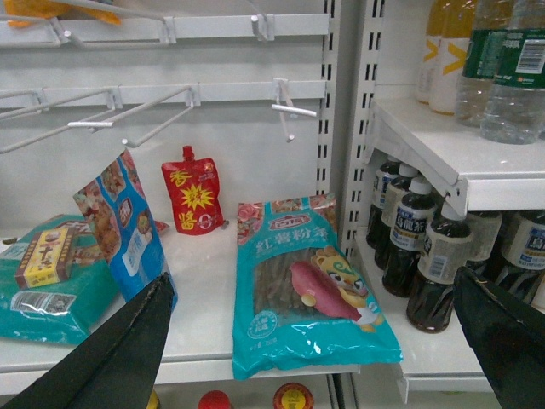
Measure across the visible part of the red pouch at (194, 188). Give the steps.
True size ≈ 9.5 cm
Opposite edges: (169, 195), (219, 183)
Size in the image = √((219 - 169)² + (195 - 183)²) = 51 px
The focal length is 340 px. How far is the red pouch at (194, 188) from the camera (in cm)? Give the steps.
Depth = focal length × true size / size in the image = 340 × 9.5 / 51 = 63.3 cm
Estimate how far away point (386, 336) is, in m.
0.42
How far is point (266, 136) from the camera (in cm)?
65.2
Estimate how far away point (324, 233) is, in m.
0.59
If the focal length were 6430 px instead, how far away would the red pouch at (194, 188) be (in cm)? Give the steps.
Depth = focal length × true size / size in the image = 6430 × 9.5 / 51 = 1197.7 cm
